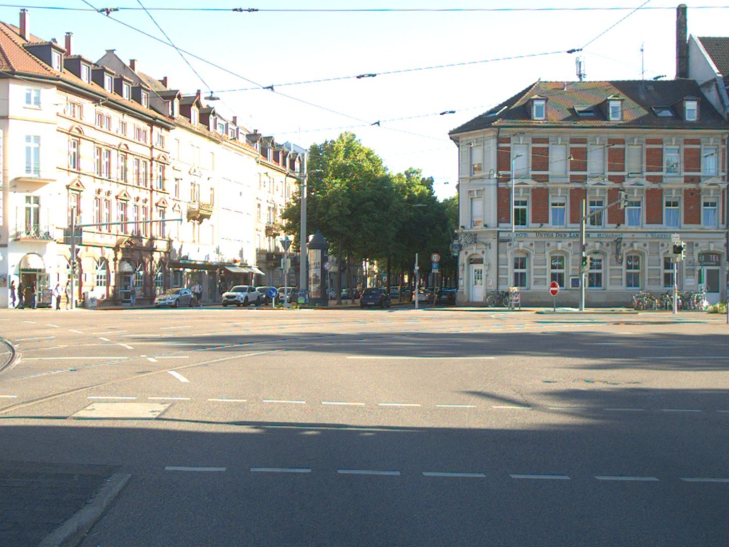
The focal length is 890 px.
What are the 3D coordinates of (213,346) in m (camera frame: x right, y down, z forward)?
(-3.18, 1.48, 18.54)

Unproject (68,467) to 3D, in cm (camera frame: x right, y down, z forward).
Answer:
(-230, 144, 674)

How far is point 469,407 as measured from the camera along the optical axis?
10682 mm

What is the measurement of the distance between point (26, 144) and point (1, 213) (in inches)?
183

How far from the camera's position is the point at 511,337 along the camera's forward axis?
22.7 metres

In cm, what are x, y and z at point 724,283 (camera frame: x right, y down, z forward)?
(2356, 65, 5970)

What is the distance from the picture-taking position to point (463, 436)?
8.79 metres

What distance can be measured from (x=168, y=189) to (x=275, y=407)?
67802 millimetres

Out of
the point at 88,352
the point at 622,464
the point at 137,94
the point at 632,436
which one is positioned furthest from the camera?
the point at 137,94

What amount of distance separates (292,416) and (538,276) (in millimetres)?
50662

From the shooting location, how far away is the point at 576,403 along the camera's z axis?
11.4m

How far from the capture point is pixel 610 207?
194 feet

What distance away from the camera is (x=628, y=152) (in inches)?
2343

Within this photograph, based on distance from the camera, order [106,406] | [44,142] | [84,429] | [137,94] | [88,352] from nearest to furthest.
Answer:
[84,429]
[106,406]
[88,352]
[44,142]
[137,94]

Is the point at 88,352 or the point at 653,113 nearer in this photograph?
the point at 88,352

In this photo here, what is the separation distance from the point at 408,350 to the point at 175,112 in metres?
63.2

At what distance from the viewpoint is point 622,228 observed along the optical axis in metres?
58.8

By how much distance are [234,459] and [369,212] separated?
6235cm

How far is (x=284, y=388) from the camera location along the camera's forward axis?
11842 mm

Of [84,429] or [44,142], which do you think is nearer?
[84,429]

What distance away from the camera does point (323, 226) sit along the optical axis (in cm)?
7106

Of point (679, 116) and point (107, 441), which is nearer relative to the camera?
point (107, 441)

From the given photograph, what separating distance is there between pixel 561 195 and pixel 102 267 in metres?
33.2
